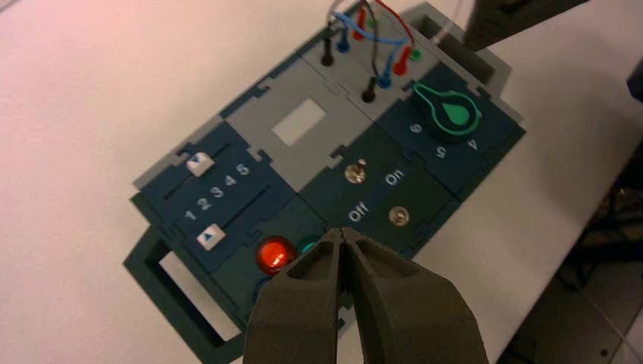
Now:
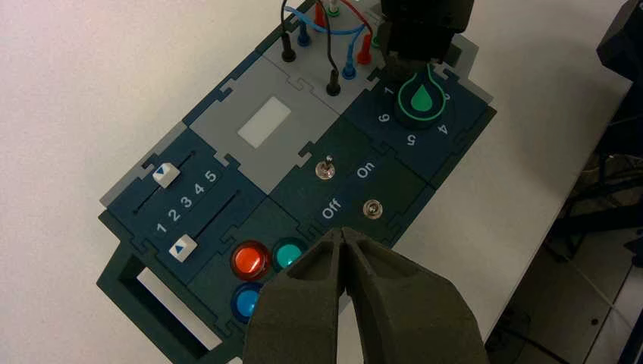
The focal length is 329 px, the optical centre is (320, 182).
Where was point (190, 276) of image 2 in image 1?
[215, 265]
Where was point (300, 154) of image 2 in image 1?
[331, 156]
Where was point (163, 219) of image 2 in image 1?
[193, 207]
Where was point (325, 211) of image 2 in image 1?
[352, 213]
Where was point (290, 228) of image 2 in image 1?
[316, 227]
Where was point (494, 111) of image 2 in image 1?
[523, 132]
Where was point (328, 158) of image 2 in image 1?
[361, 162]
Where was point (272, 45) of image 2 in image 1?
[312, 48]
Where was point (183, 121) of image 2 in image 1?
[219, 114]
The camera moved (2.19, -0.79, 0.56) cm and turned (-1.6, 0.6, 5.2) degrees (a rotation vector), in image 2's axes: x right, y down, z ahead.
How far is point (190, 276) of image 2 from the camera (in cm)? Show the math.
Same point in image 1: (215, 265)
Lens distortion: small
Without the rotation = (215, 265) rotated by (1.6, -0.6, -5.2) degrees = (219, 265)
Parallax in x = 219 - 190 = 29 px
Pixels from centre = 219 - 320 = -101 px
Depth = (focal length * move right - pixels from centre * move ahead) / parallax = (329 * 2.19 - (-101) * 0.56) / 29 = (720.51 - (-56.56)) / 29 = 777.07 / 29 = 26.8 cm
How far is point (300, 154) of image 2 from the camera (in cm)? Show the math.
Same point in image 1: (331, 156)
Lens distortion: small
Without the rotation = (331, 156) rotated by (1.6, -0.6, -5.2) degrees = (325, 146)
Parallax in x = 325 - 300 = 25 px
Pixels from centre = 325 - 320 = 5 px
Depth = (focal length * move right - pixels from centre * move ahead) / parallax = (329 * 2.19 - 5 * 0.56) / 25 = (720.51 - 2.8) / 25 = 717.71 / 25 = 28.7 cm
